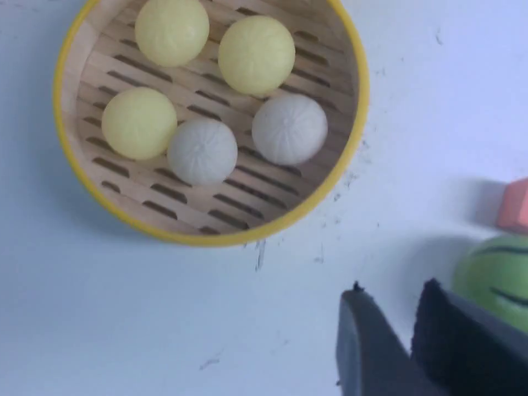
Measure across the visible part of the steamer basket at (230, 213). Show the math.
True span ≈ 21.9 cm
Edge pixels: (56, 122), (364, 122)
Span in the image = 364 - 56 = 308 px
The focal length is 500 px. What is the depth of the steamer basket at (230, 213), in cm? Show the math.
Depth = focal length × true span / span in the image = 500 × 21.9 / 308 = 35.6 cm
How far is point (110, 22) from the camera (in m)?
0.39
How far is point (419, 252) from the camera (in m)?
0.38
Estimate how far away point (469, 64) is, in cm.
38.4
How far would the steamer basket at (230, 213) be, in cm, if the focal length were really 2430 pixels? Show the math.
Depth = focal length × true span / span in the image = 2430 × 21.9 / 308 = 172.8 cm
